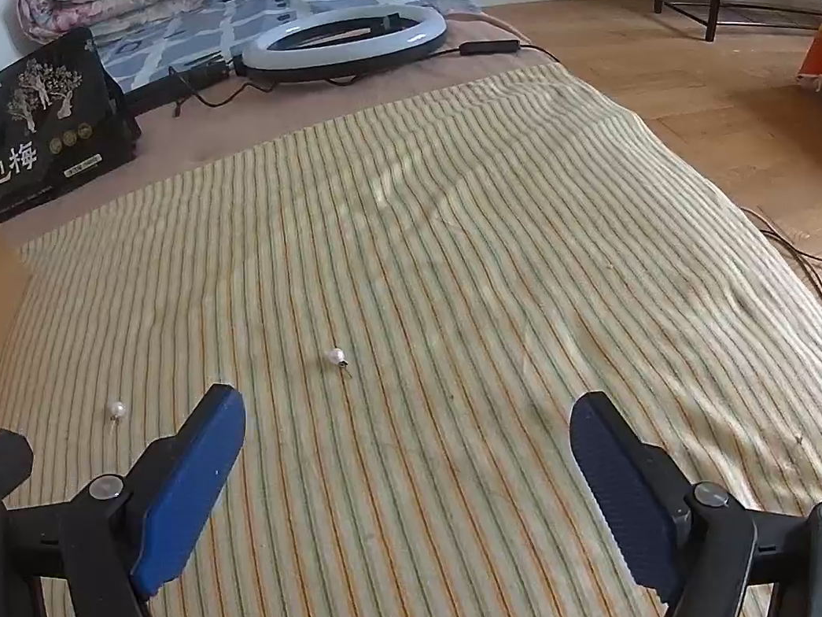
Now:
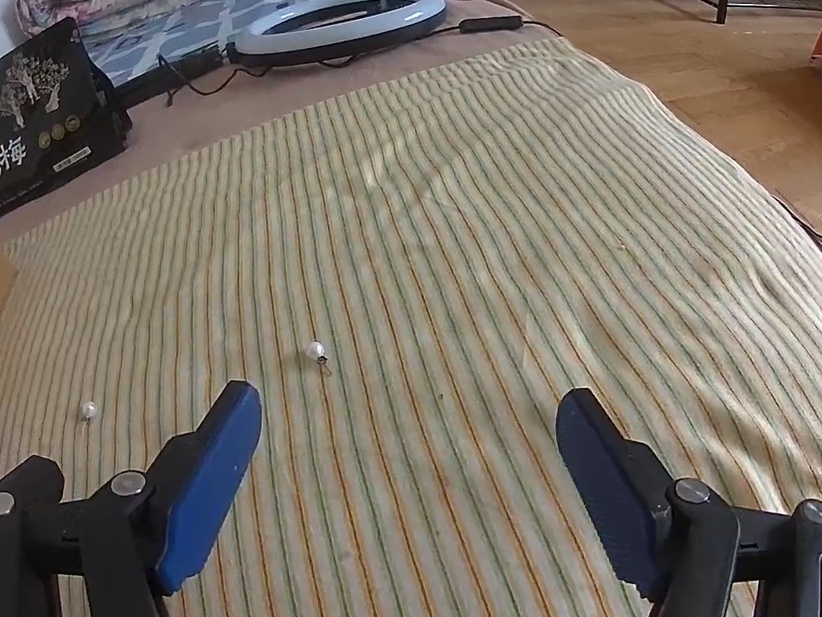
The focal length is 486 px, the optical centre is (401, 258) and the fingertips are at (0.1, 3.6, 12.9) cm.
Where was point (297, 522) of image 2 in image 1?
[325, 508]
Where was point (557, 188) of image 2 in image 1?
[552, 211]
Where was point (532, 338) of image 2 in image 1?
[530, 347]
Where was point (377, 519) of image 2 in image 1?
[397, 504]
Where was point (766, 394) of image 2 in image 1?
[737, 398]
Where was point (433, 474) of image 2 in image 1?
[446, 466]
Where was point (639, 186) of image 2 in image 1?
[626, 211]
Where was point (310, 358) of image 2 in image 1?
[331, 363]
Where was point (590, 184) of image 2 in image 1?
[582, 208]
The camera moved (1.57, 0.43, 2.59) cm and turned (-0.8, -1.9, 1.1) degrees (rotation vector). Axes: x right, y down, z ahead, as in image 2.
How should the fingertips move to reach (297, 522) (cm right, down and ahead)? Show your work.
Same point in image 1: (325, 508)
Lens distortion: too large to triangulate
Depth ≈ 16.6 cm
Right of the camera ≈ -4.0 cm
Down from the camera ≈ 10.3 cm
Offset = (right, down, depth) - fingertips = (-4.0, 10.3, 16.6) - (0.1, 3.6, 12.9) = (-4.1, 6.7, 3.7) cm
Would the fingertips close on that exact spot? no
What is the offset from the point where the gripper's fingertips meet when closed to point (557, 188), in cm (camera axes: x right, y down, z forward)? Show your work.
Same point in image 1: (552, 211)
Lens distortion: small
Corrected for the turn = (552, 211) rotated by (0.8, 1.9, -1.1) degrees = (569, 201)
Disparity in y = 201 - 188 = 13 px
Pixels from centre = 201 - 258 = -57 px
Depth = (focal length * move down - pixels from centre * move ahead) / disparity = (486 * 0.43 - (-57) * 2.59) / 13 = (208.98 - (-147.63)) / 13 = 356.61 / 13 = 27.4 cm
Right of the camera ≈ 9.2 cm
Down from the camera ≈ -4.2 cm
Offset = (right, down, depth) - fingertips = (9.2, -4.2, 27.4) - (0.1, 3.6, 12.9) = (9.1, -7.8, 14.5) cm
Would the fingertips close on that exact spot? no
